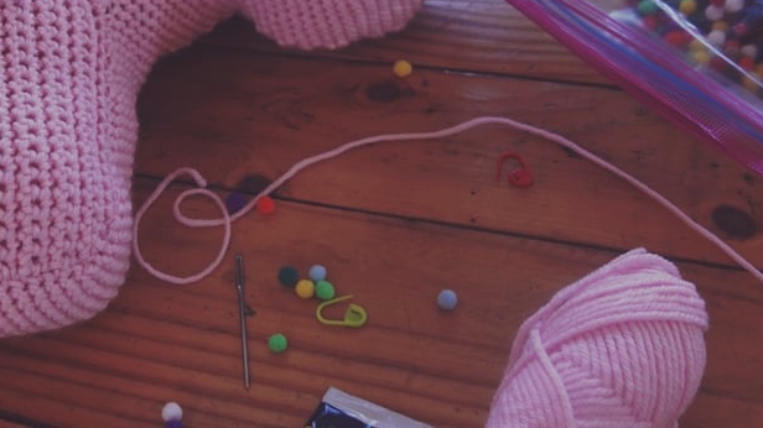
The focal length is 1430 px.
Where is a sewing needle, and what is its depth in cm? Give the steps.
Position in the image: (243, 319)
Edge pixels: (238, 254), (248, 389)
Apparent span = √((248 − 238)² + (389 − 254)²) = 135 px
Actual span ≈ 5.6 cm
Distance from the camera = focal length × actual span / apparent span = 1430 × 5.6 / 135 = 59.3 cm
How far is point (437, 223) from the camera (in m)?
0.614
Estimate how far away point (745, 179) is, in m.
0.610
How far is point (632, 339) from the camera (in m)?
0.521
